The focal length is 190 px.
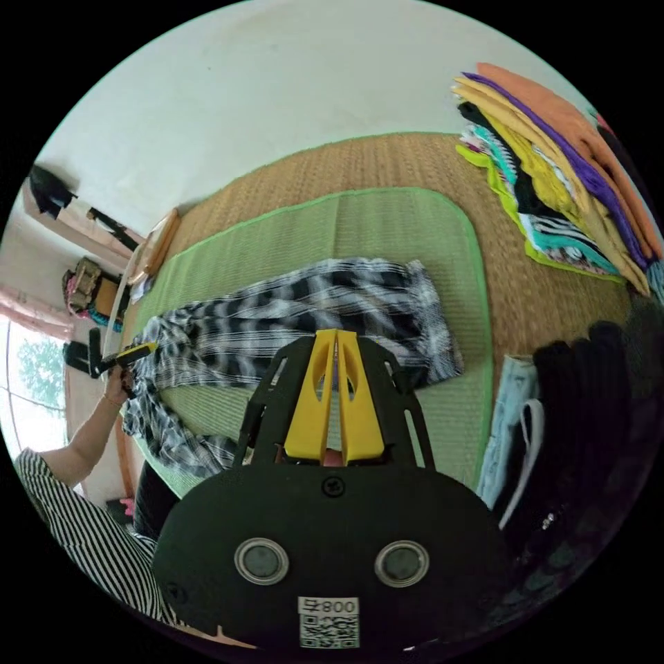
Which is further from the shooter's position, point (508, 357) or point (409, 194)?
point (409, 194)

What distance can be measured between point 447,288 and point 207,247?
23.04 inches

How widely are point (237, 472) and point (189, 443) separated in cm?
40.3

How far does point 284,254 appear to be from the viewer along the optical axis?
32.6 cm

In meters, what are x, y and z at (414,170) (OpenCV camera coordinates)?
(0.157, -0.330, 0.279)

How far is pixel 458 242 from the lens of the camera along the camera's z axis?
0.225 m

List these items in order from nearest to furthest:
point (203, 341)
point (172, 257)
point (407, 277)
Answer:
point (407, 277), point (203, 341), point (172, 257)

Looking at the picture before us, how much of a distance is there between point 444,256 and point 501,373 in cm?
16.8

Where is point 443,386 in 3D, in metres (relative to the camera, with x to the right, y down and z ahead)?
(0.124, 0.056, 0.199)

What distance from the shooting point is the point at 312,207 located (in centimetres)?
33.0

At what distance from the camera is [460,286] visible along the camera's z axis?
0.213 metres

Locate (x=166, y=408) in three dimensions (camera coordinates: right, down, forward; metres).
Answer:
(-0.427, 0.177, 0.363)

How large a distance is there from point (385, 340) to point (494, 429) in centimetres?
16.9

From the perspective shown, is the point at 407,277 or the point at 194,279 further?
the point at 194,279

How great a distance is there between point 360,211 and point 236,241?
298 millimetres

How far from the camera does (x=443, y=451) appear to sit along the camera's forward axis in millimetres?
181

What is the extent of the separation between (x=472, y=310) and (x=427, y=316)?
0.062 m

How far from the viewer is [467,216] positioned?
228 millimetres

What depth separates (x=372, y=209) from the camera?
0.929ft

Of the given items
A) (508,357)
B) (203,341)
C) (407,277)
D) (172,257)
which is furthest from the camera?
(172,257)

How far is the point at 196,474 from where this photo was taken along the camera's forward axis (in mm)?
291

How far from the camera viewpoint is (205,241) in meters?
0.466

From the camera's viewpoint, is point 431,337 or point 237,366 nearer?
point 431,337
